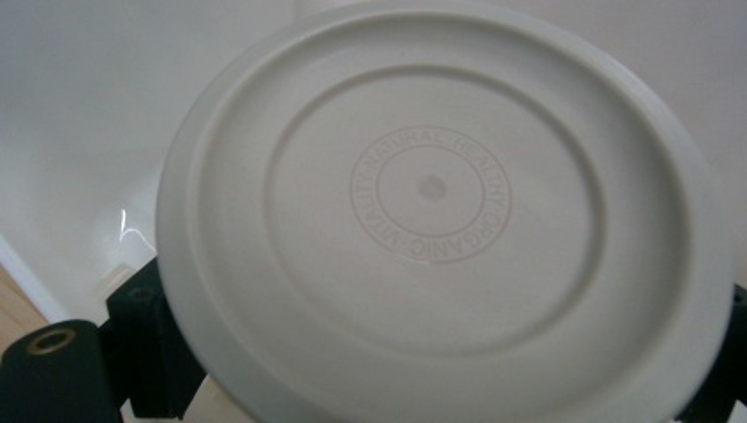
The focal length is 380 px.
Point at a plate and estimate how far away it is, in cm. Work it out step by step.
Position in the image: (444, 251)
Edge pixels: (157, 212), (719, 212)
Size in the image = 719 - 157 = 562 px
Actual size ≈ 10.4 cm
Distance from the camera = focal length * actual size / size in the image = 380 * 10.4 / 562 = 7.0 cm
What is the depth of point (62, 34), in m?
0.108
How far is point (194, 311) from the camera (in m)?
0.061
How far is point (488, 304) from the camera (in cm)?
6.9
